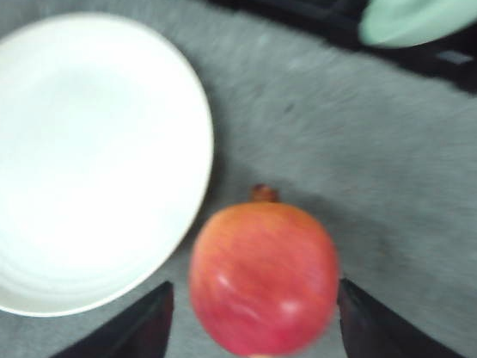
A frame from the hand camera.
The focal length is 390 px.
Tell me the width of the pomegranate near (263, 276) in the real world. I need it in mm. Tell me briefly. Around 75 mm across.
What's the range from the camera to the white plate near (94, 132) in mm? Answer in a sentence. Its depth is about 276 mm.
